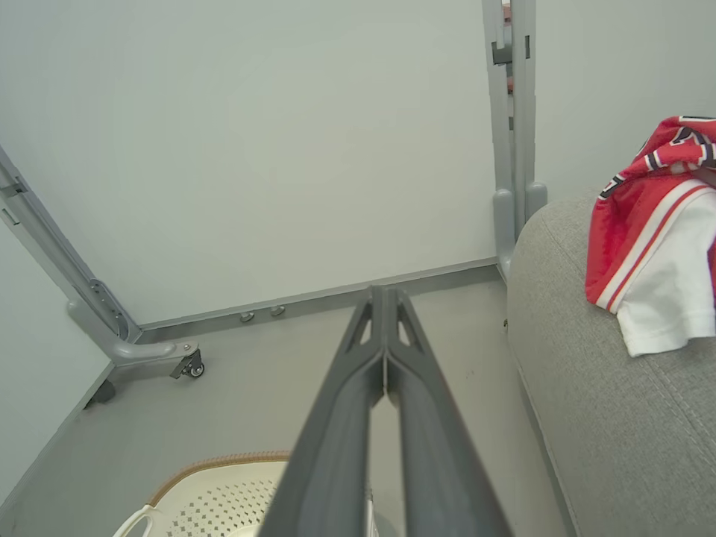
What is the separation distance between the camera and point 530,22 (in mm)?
544

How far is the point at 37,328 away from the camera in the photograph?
683 millimetres

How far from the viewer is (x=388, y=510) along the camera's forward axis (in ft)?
1.604

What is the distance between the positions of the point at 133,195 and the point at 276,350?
43.6 cm

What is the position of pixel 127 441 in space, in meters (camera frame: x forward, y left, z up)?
(0.731, 0.460, -0.345)

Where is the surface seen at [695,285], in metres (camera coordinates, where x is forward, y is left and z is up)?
(0.204, -0.202, -0.010)

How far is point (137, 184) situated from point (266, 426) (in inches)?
20.89

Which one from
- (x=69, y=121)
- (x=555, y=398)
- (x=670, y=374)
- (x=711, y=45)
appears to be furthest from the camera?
(x=69, y=121)

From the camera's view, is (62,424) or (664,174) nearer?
(664,174)

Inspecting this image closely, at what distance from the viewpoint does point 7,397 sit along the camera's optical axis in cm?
61.1

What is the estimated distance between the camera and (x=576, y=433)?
30.3 cm

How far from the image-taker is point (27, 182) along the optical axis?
2.397 feet

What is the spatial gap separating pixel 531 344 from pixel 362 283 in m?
0.471

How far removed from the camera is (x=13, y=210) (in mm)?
676

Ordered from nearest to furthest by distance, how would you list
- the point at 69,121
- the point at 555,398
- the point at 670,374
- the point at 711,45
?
the point at 670,374, the point at 555,398, the point at 711,45, the point at 69,121

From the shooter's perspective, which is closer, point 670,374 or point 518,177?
point 670,374

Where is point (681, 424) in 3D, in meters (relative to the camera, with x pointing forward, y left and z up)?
(0.203, -0.192, -0.093)

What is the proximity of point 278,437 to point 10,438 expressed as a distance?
17.58 inches

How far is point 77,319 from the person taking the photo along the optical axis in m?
0.755

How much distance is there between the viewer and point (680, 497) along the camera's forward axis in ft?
0.632

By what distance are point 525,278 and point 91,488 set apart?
0.820 metres

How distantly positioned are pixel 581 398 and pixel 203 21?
716mm

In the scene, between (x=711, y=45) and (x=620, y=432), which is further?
(x=711, y=45)
